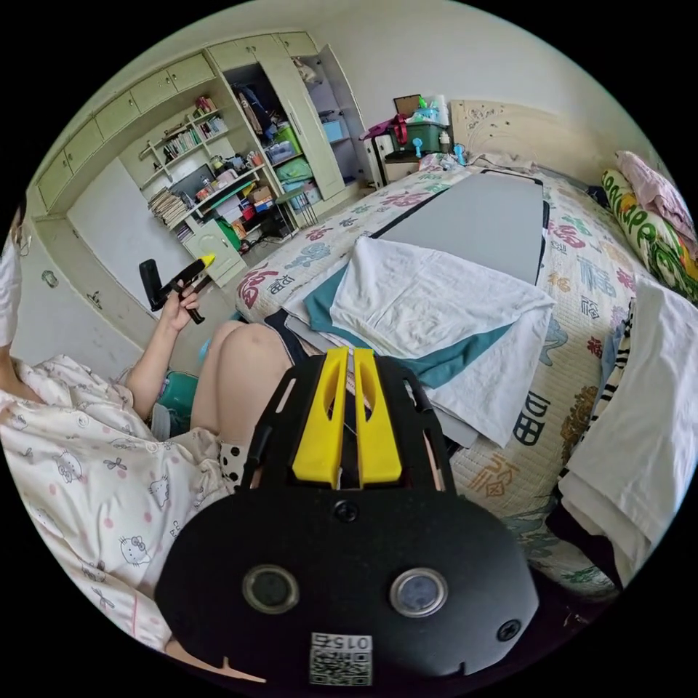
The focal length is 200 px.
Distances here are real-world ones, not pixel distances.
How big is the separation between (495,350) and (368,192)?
390.4 cm

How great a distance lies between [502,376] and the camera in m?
0.38

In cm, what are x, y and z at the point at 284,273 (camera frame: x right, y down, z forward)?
(-30.5, -40.2, 94.9)

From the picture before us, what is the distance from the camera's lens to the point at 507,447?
12.38 inches

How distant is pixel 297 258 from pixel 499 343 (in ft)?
3.28

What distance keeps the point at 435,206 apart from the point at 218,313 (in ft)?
9.23

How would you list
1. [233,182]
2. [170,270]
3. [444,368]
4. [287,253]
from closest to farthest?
[444,368]
[287,253]
[233,182]
[170,270]

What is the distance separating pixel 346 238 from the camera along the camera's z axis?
98.5cm

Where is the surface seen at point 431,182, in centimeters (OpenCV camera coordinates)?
(71.5, -142.8, 126.3)

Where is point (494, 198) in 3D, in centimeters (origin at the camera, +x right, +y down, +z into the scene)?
(92.1, -96.0, 83.9)

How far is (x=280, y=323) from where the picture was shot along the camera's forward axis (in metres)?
0.70

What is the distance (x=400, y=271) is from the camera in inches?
25.95

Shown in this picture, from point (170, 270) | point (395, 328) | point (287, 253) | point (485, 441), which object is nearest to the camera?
point (485, 441)

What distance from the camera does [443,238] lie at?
0.71m

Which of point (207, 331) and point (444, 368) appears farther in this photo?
point (207, 331)

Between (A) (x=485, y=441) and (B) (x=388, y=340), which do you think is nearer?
(A) (x=485, y=441)

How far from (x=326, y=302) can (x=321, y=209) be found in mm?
3638

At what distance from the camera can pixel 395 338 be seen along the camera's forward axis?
1.746 ft

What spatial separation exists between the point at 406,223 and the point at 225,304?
8.692 ft

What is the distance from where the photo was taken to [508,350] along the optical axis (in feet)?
1.31

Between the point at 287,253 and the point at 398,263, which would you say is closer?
the point at 398,263

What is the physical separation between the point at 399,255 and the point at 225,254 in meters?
3.15

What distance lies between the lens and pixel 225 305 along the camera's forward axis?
8.453 feet
